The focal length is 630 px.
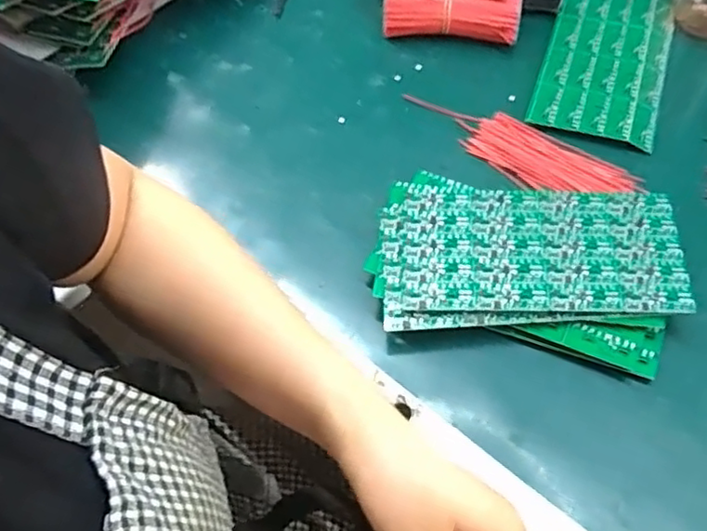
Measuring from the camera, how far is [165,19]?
2.017ft

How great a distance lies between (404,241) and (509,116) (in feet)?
0.550

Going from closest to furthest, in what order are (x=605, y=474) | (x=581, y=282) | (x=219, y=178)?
(x=605, y=474)
(x=581, y=282)
(x=219, y=178)

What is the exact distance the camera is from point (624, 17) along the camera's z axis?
58.2 cm

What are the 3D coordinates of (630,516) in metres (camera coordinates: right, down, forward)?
(0.163, 0.147, 0.344)

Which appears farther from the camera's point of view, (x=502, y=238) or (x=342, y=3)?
(x=342, y=3)

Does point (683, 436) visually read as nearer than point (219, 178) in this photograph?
Yes

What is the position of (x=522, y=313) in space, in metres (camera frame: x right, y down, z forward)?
(0.111, 0.032, 0.402)

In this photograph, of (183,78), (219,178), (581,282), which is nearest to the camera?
(581,282)

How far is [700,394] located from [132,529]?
34.2 centimetres

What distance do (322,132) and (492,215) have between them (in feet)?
0.555

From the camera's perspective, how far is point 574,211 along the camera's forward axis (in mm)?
440

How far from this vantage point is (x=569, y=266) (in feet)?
1.360

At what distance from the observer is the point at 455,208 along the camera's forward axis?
44.9 centimetres

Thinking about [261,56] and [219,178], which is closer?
[219,178]

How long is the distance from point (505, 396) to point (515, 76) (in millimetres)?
303

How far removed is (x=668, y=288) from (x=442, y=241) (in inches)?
6.02

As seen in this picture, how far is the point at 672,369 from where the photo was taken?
0.393 m

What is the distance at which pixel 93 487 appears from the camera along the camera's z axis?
222 mm

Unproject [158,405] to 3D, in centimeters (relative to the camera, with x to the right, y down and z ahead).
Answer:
(-8.0, 5.9, 26.8)

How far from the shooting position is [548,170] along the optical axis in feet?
1.606

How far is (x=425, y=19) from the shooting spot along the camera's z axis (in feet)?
1.895

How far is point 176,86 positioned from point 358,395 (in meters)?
0.375
